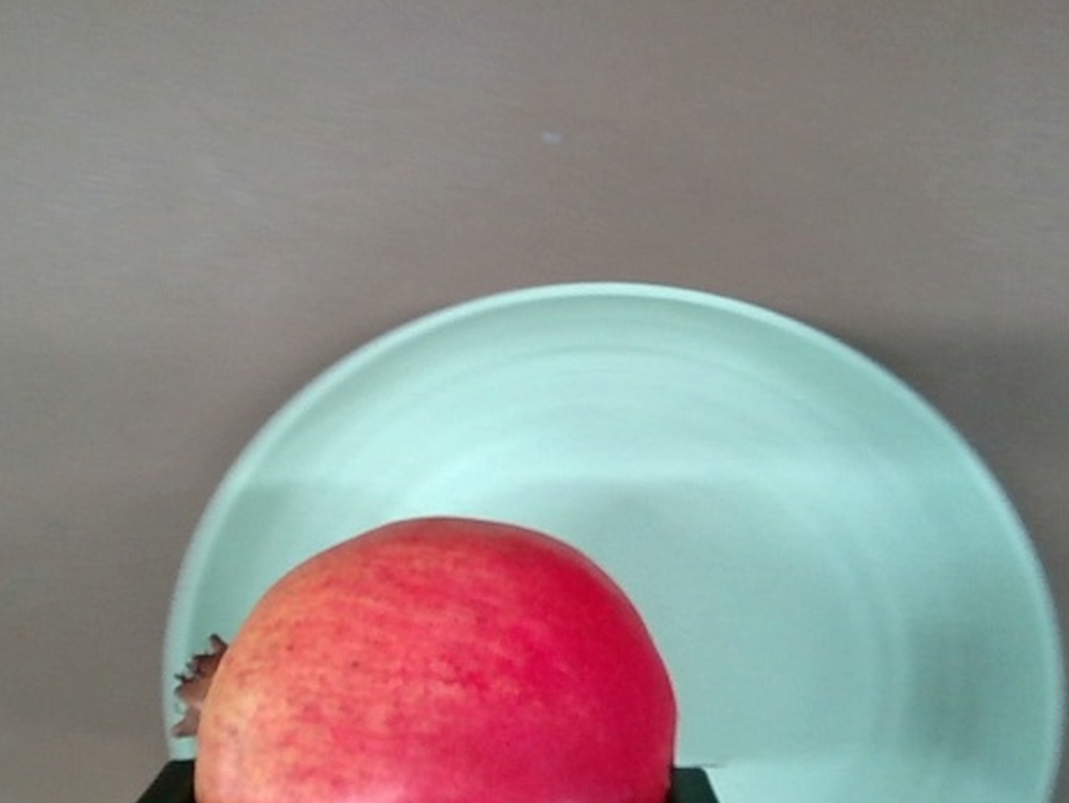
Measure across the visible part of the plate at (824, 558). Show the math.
Real size ~ 21.0 cm
Edge pixels: (246, 449), (1061, 696)
Size in pixels = sqrt((1061 - 246)**2 + (696 - 449)**2) = 852 px
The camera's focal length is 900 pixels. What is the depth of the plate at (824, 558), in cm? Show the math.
Distance = focal length * real size / size in pixels = 900 * 21.0 / 852 = 22.2 cm
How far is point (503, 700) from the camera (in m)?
0.12
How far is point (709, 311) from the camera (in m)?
0.21
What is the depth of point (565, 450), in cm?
23.0
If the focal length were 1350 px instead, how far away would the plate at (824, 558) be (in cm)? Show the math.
Distance = focal length * real size / size in pixels = 1350 * 21.0 / 852 = 33.3 cm
